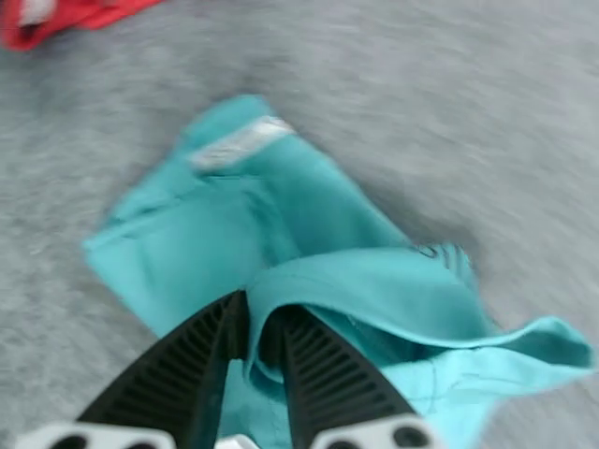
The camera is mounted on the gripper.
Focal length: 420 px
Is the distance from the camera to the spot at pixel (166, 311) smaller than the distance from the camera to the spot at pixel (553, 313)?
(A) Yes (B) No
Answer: A
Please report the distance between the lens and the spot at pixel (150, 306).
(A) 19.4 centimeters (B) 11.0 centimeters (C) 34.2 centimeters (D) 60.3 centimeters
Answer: A
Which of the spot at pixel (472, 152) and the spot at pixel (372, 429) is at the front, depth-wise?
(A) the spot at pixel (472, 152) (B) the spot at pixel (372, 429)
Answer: B
